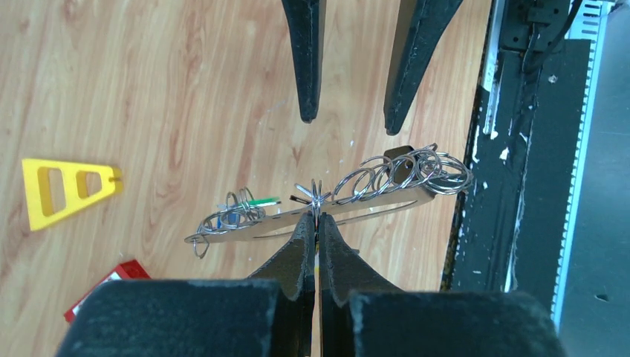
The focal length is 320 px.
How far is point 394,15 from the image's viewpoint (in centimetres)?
40.3

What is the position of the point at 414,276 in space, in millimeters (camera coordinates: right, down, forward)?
(114, 116, 391)

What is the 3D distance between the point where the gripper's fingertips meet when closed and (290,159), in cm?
26.6

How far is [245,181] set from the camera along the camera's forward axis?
16.23 inches

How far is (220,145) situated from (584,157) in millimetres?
446

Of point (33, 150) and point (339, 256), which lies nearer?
point (339, 256)

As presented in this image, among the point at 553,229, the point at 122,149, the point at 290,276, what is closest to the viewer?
the point at 290,276

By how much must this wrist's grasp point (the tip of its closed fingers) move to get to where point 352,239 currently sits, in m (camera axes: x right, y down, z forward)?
(0.041, 0.055, 0.250)

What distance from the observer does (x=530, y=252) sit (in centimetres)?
37.9

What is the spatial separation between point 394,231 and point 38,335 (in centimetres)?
49.4

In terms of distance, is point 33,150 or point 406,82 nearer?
point 406,82

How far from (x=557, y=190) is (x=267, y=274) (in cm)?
42.0

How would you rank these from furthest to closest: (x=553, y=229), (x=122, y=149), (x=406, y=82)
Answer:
1. (x=122, y=149)
2. (x=553, y=229)
3. (x=406, y=82)

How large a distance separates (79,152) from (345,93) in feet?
1.20

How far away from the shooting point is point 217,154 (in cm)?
41.6

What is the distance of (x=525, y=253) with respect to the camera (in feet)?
1.24

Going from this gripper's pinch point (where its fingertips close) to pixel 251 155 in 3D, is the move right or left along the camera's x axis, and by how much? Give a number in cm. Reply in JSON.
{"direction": "left", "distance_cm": 8.7}

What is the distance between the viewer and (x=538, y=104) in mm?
383

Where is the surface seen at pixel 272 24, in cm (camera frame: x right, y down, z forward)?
(-6.3, -20.5, 41.6)

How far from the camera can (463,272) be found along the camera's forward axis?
0.39 metres

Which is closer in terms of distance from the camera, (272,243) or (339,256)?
(339,256)

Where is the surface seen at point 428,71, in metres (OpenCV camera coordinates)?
(0.134, -0.137, 0.399)

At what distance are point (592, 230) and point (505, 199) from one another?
10.5 centimetres

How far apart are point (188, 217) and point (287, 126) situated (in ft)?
0.57

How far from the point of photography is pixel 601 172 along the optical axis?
14.82 inches

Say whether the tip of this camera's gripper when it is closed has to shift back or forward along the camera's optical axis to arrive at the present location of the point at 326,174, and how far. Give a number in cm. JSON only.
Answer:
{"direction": "forward", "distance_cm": 25.5}

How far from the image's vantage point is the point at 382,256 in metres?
0.40
